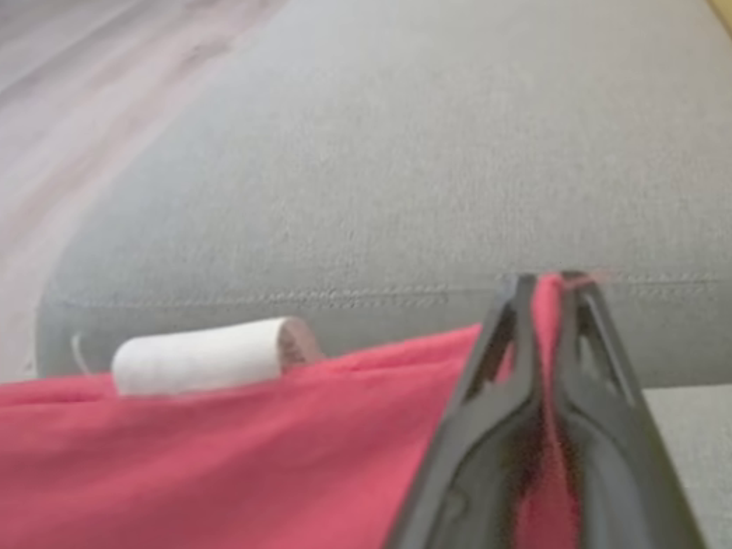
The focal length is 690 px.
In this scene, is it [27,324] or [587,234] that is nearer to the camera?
[587,234]

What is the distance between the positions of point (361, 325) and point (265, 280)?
68 millimetres

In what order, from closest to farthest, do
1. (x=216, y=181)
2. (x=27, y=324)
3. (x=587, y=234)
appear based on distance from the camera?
(x=587, y=234) → (x=216, y=181) → (x=27, y=324)

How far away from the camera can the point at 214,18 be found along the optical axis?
215.5 cm

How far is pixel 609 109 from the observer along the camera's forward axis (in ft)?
1.63

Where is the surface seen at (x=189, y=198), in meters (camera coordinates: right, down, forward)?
(-0.118, -0.054, 0.520)

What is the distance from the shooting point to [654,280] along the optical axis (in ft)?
1.26

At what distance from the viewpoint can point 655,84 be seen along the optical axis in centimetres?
52.5

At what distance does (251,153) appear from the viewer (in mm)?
543

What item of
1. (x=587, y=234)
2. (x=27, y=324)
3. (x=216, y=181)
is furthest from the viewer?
(x=27, y=324)

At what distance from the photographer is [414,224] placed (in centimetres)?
44.4

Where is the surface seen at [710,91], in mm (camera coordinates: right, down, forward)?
(276, -150, 510)

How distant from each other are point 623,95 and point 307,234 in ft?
0.88

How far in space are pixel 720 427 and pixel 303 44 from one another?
57.7 centimetres

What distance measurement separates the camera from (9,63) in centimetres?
209.4

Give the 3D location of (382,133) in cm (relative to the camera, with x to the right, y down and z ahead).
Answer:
(1.3, -10.5, 52.1)

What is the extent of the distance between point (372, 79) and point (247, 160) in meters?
0.14

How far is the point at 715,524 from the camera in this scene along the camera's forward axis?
22.2 cm

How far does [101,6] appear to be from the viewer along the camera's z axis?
2.44 meters

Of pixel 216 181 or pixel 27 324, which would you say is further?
pixel 27 324

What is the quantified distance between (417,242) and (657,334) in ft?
0.52

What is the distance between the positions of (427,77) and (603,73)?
14.9 centimetres
